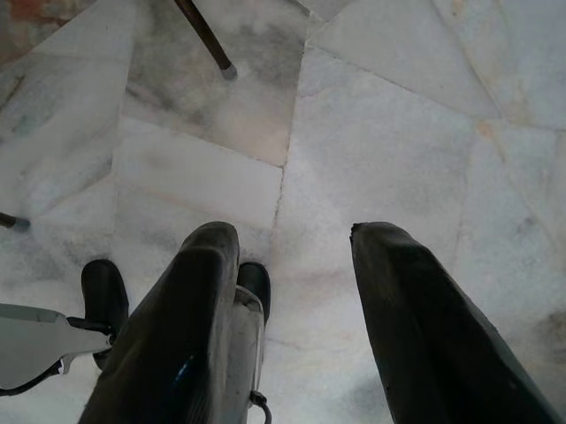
1. does the surface at column 417, row 199 sit further than 300 millimeters away from the lens
yep
2. How far is the surface at column 371, row 335 from me, looking through this camera? No need to be exact.
Close to 86 millimeters.
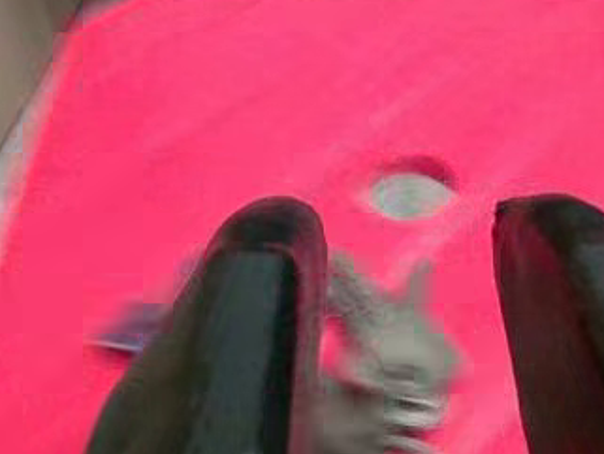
3. does the surface at column 571, row 80 sit further than 160 millimeters away from the lens
yep
4. How far is the surface at column 593, row 294 from me, looking through this camera? No need to be exact.
Close to 66 millimeters.
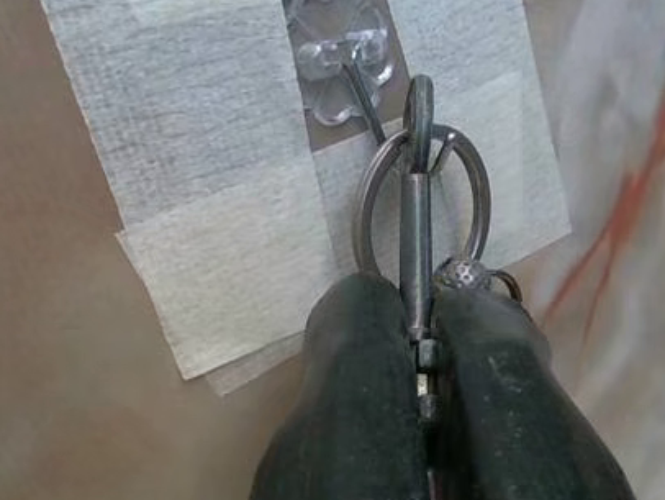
5. does the surface at column 207, row 197 sit further than 160 millimeters away from the lens
nope
6. How far is the surface at column 416, row 468 from me, looking through this camera? No need to be exact.
Close to 62 millimeters.
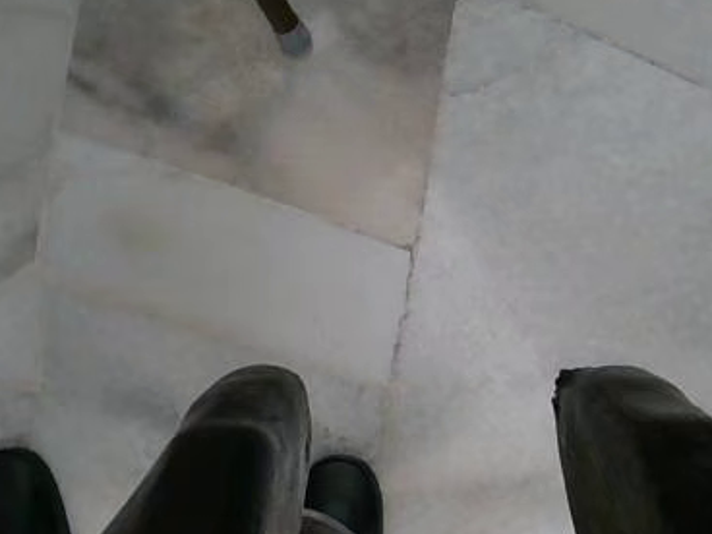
7. does the surface at column 680, row 275 sit further than 380 millimeters away from the lens
yep
8. How far is the surface at column 349, row 351 from me, looking through this camera? No need to be exact.
Close to 635 millimeters.
